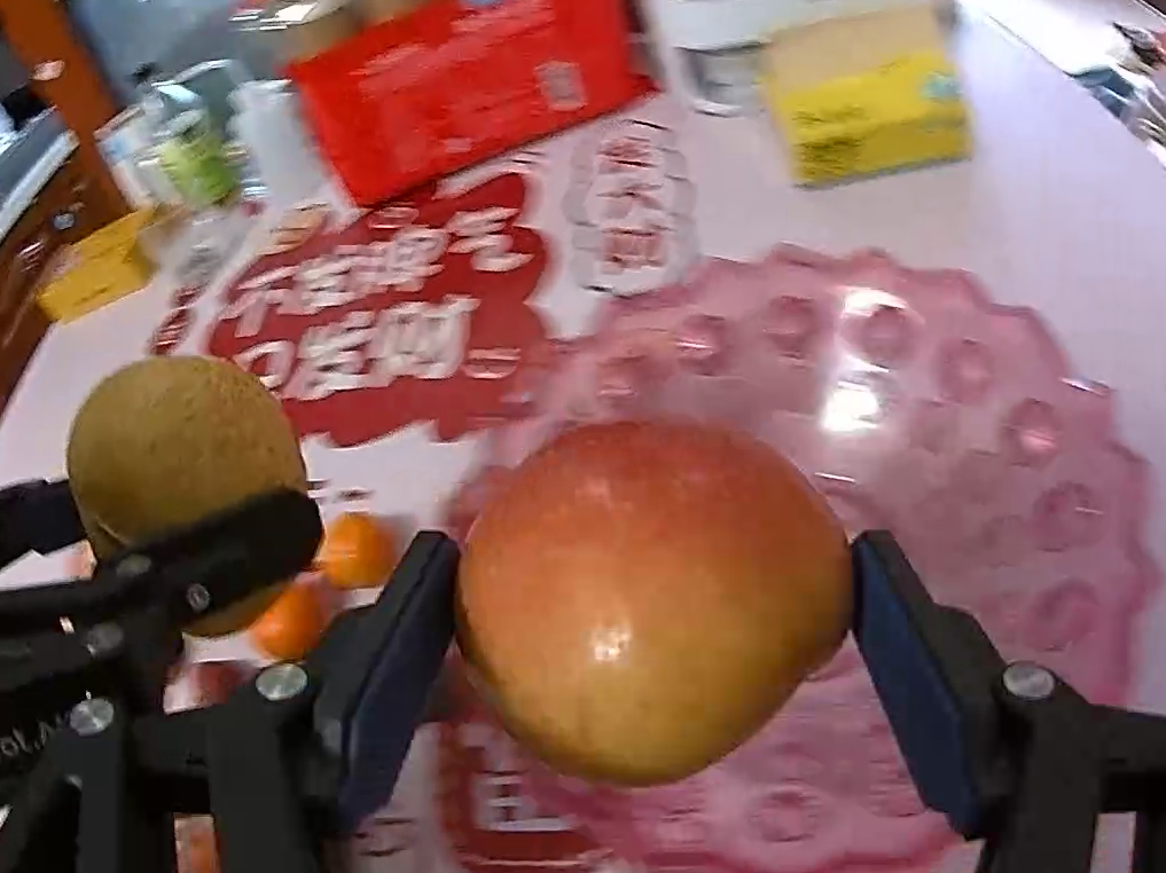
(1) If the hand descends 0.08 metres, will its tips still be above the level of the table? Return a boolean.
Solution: True
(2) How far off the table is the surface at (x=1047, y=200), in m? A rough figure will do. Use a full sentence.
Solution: Measured up from the table, the surface at (x=1047, y=200) is at 0.00 metres.
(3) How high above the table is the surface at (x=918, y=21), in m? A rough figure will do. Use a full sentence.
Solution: Relative to the table, the height of the surface at (x=918, y=21) is 0.09 metres.
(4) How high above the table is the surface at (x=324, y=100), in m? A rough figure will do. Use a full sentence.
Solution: Measured up from the table, the surface at (x=324, y=100) is at 0.11 metres.
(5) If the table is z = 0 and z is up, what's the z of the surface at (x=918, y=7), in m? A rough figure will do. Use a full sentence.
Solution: The surface at (x=918, y=7) is 0.10 metres above the table.
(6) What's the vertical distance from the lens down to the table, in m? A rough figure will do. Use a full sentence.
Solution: The lens's height over the table is 0.29 metres.
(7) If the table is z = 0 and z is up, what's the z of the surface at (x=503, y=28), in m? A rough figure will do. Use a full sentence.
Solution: The surface at (x=503, y=28) is 0.11 metres above the table.
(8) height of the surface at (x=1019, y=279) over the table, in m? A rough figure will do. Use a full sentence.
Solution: The surface at (x=1019, y=279) is 0.00 metres above the table.
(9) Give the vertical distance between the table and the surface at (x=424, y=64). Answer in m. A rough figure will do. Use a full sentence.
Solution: Measured up from the table, the surface at (x=424, y=64) is at 0.11 metres.
